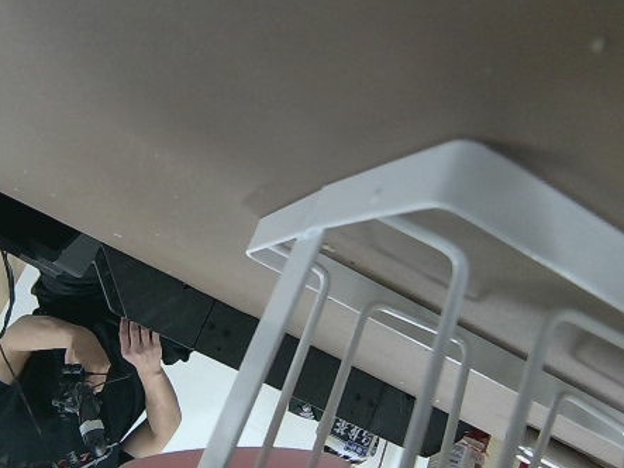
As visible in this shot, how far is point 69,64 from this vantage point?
172 mm

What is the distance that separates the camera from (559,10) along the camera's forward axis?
85mm

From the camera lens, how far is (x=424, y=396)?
15.4 cm

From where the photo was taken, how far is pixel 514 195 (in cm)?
12.5

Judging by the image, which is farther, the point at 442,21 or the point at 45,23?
the point at 45,23

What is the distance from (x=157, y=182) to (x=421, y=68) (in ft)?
0.54

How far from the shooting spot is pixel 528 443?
18.82 inches

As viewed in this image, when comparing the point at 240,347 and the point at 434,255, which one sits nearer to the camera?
the point at 434,255

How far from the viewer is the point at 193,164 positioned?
21.2 cm

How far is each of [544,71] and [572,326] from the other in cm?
13.1

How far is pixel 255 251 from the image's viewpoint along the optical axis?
234 millimetres

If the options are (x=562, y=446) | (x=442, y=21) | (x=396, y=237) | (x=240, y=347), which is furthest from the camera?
(x=240, y=347)

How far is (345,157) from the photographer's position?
0.16 metres

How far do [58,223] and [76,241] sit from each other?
24 millimetres

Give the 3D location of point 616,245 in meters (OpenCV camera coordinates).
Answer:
(0.060, 0.002, 0.134)

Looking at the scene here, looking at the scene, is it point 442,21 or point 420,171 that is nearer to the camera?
point 442,21

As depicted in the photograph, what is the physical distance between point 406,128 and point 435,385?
61mm

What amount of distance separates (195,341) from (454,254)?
0.43 metres

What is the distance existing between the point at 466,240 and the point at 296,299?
0.153 feet

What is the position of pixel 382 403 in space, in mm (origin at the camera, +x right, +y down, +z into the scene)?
(65, 159, 617)

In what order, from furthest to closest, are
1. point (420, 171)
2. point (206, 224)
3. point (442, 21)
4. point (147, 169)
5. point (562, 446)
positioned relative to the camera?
point (562, 446), point (206, 224), point (147, 169), point (420, 171), point (442, 21)

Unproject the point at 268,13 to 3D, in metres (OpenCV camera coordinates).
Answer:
(-0.007, -0.038, 0.112)

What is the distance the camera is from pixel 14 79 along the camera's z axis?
20.5 cm
